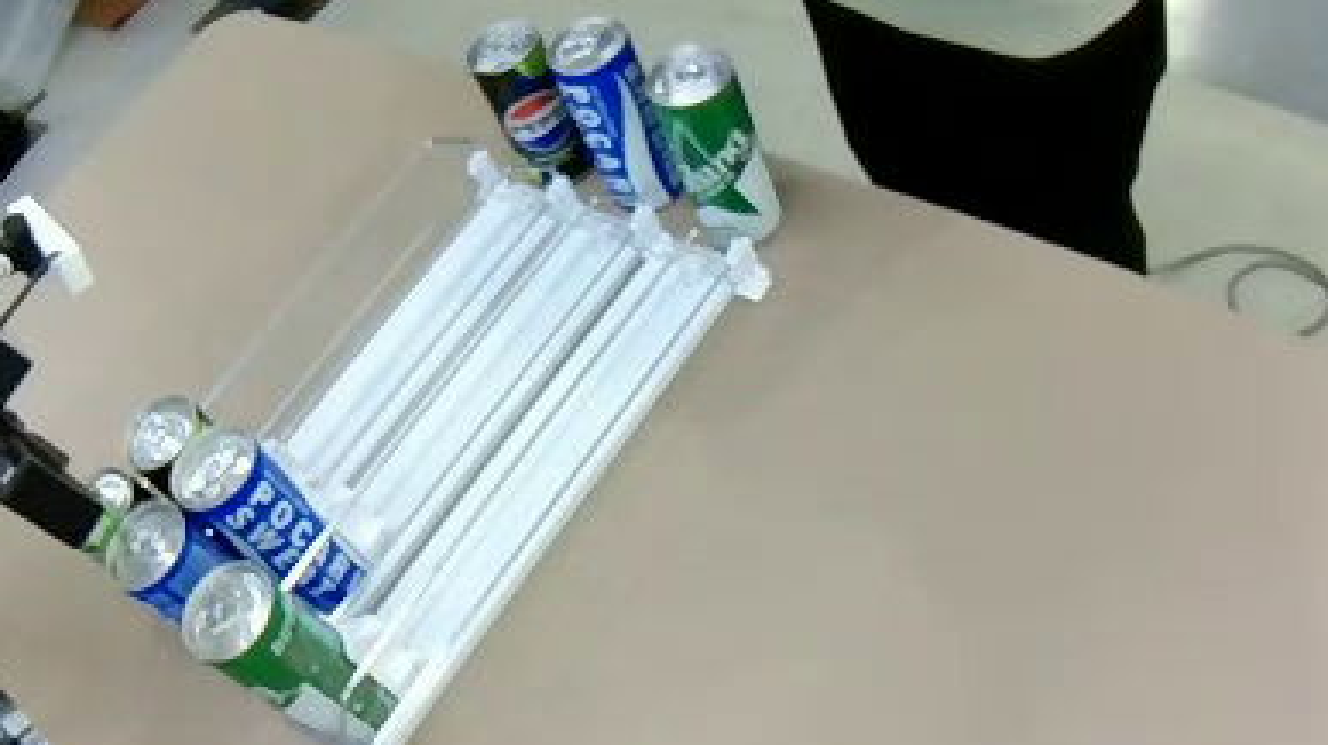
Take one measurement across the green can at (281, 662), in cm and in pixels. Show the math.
Physical size ≈ 4.6 cm
Endpoints: (258, 689), (320, 620)
Apparent size = √((320 − 258)² + (689 − 620)²) = 93 px
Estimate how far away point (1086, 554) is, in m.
0.606
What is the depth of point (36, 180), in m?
2.756
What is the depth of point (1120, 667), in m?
0.571
